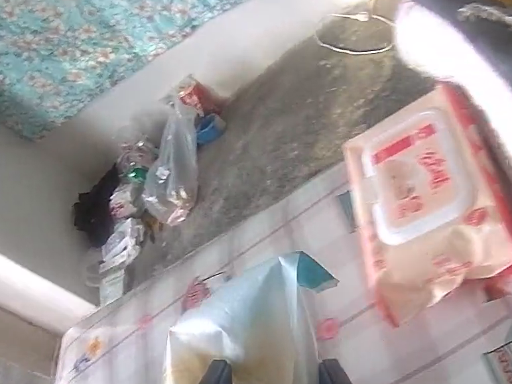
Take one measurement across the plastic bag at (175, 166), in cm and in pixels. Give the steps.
Real size ≈ 41.6 cm
Opposite edges: (164, 223), (187, 106)
Size in the image = √((187 - 164)² + (223 - 106)²) = 119 px
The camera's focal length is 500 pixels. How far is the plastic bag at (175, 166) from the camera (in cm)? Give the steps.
Depth = focal length · real size / size in the image = 500 · 41.6 / 119 = 174.8 cm
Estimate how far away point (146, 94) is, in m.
1.763
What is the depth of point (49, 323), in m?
1.797
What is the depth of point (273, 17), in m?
1.599
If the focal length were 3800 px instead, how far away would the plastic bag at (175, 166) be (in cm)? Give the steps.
Depth = focal length · real size / size in the image = 3800 · 41.6 / 119 = 1328.4 cm
